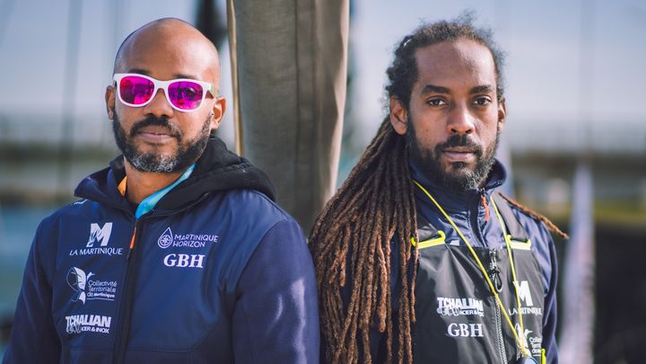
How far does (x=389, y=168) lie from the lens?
9.39ft

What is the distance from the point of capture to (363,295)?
251 centimetres

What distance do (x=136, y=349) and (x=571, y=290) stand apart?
7.26 m

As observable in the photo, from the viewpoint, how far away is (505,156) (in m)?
5.93

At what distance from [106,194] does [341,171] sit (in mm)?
2161

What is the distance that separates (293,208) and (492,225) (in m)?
0.81

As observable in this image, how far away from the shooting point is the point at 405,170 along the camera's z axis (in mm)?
2811

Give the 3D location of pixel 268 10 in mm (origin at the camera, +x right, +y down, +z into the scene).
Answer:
(-202, -639, 2791)

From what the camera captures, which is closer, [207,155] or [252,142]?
[207,155]

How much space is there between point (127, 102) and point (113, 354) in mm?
788

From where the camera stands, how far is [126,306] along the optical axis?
7.48 ft

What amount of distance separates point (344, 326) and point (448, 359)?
349 millimetres

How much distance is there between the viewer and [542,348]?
9.30 ft

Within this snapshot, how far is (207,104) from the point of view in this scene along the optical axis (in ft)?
8.04

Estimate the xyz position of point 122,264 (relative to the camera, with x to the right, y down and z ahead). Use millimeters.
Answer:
(-635, 261, 2369)

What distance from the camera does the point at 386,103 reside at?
3012 millimetres

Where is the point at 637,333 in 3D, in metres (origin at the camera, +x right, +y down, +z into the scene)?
(5.06, 2.44, 12.04)

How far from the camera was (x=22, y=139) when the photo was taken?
29.1 meters

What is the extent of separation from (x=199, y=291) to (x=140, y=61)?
768 mm

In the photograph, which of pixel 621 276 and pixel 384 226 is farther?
pixel 621 276

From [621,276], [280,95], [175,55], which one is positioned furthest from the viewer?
[621,276]

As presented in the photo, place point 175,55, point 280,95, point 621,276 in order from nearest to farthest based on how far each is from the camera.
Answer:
point 175,55 → point 280,95 → point 621,276

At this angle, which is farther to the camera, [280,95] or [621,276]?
[621,276]
